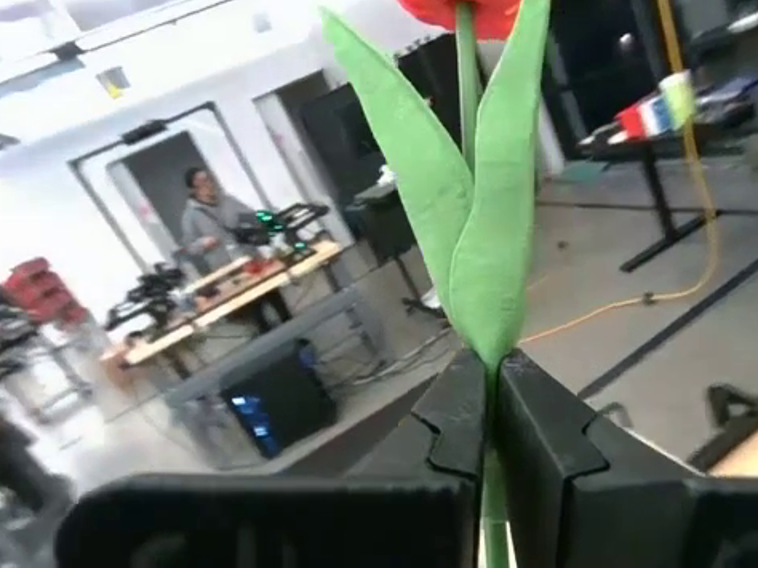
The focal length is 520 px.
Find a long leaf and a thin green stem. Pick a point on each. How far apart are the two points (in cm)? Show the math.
Long leaf: pixel (413, 138), depth ≈ 10.5 cm
Thin green stem: pixel (470, 82), depth ≈ 10.9 cm
Offset across the image ≈ 1.8 cm
Depth offset = 10.9 − 10.5 = 0.4 cm
Total distance = √(offset across the image² + depth offset²) = √(1.8² + 0.4²) = 1.8 cm
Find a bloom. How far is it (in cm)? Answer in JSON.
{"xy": [491, 29], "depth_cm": 12.2}
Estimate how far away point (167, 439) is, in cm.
316.0
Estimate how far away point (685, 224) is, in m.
3.11
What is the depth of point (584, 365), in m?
2.40
